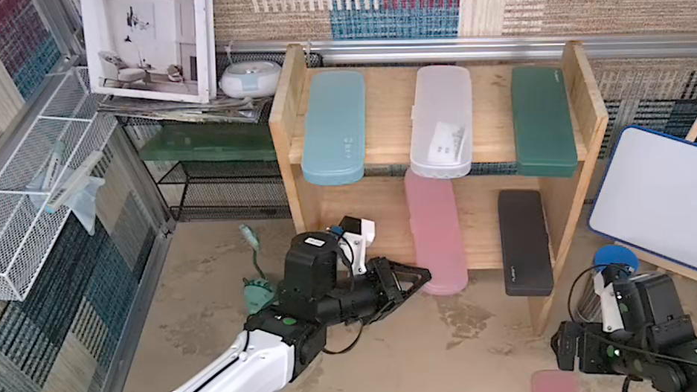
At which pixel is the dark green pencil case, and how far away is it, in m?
(544, 145), 0.699 m
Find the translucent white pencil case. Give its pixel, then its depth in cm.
(440, 128), 70.4 cm
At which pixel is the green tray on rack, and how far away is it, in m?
(175, 142), 1.004 m
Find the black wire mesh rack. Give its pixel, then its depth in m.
(194, 188), 1.207 m
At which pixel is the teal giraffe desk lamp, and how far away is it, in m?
(250, 237), 0.874 m
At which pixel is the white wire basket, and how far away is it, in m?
(0, 248), 0.720 m
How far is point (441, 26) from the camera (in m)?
0.95
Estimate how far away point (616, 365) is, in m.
0.71
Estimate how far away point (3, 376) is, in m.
0.78
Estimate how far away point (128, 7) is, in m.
0.80
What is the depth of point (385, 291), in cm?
73.2
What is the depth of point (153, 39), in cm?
81.5
